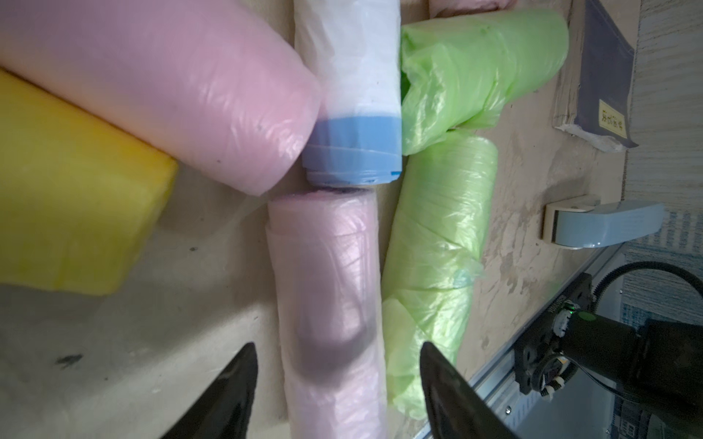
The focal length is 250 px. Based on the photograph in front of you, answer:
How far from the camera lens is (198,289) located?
107 millimetres

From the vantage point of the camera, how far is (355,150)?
9.5cm

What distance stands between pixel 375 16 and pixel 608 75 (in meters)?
0.365

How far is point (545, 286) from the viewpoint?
30.0cm

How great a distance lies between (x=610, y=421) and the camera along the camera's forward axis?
56.7cm

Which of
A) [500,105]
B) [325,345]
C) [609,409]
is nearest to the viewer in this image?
[325,345]

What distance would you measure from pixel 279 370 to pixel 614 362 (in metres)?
0.360

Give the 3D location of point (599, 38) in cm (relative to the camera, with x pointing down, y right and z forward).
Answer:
(-17.6, 28.1, 26.5)

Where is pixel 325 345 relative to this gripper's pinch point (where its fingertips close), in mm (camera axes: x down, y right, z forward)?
(0, -6, 5)

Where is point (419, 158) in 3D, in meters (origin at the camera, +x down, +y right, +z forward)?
(-0.029, 0.045, 0.139)

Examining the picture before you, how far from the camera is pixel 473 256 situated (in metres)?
0.130

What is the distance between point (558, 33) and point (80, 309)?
0.875 ft

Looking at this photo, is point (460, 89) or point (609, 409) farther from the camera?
point (609, 409)

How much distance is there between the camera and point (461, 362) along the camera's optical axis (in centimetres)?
22.5

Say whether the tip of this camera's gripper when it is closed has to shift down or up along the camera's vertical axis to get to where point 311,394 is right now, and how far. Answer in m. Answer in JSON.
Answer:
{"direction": "down", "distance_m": 0.024}

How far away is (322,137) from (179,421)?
3.51 inches

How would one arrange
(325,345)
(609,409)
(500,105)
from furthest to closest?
(609,409) → (500,105) → (325,345)

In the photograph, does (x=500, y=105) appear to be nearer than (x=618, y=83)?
Yes

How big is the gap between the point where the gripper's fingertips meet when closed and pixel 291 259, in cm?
3.9

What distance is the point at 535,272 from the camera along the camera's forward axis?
0.280 m

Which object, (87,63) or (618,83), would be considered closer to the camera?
(87,63)

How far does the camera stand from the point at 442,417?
0.260 ft

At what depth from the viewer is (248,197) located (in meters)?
0.113

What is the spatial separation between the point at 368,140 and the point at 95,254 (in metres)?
0.088

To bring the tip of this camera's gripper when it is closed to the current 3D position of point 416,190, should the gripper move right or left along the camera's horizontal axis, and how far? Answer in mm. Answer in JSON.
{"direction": "right", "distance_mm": 43}

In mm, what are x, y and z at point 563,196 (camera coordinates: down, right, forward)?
(-19, 267, 292)
